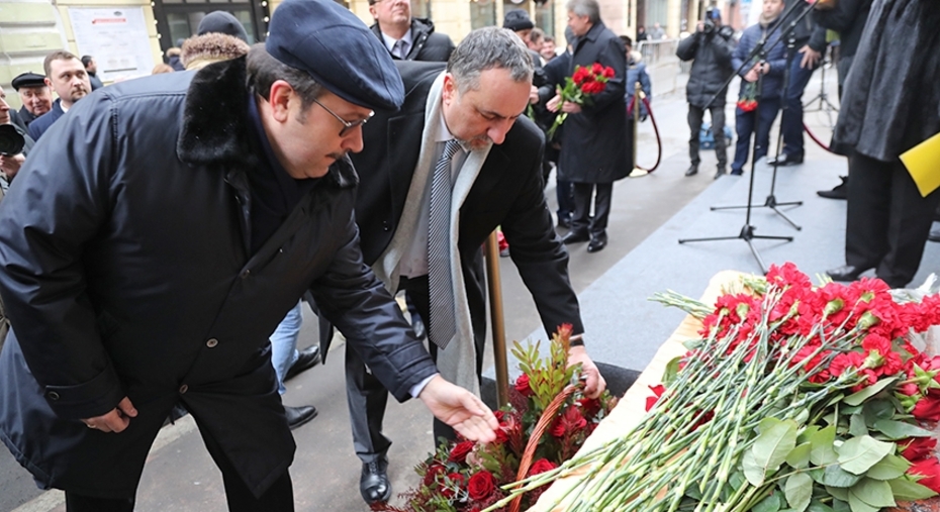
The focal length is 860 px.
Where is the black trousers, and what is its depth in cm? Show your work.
Location: (374, 390)
Endpoints: (356, 454), (481, 259)
Apparent size = sqrt((481 - 356)^2 + (454 - 259)^2) = 232 px
Actual size: about 80.7 cm
Depth = focal length * actual size / apparent size = 860 * 80.7 / 232 = 299.1 cm
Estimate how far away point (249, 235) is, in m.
2.016
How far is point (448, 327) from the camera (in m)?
2.752
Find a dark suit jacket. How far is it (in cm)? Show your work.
Location: (477, 212)
Endpoints: (372, 119), (582, 325)
Apparent size = sqrt((582 - 372)^2 + (325 - 119)^2) = 294 px
Actual size: about 89.0 cm
Depth = focal length * actual size / apparent size = 860 * 89.0 / 294 = 260.3 cm
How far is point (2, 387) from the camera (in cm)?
213.1
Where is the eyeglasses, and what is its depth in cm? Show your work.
Location: (344, 121)
Endpoints: (313, 102), (365, 123)
Apparent size = sqrt((365 - 313)^2 + (123 - 102)^2) = 56 px
Actual size: about 12.2 cm
Depth = focal length * actual size / apparent size = 860 * 12.2 / 56 = 187.4 cm
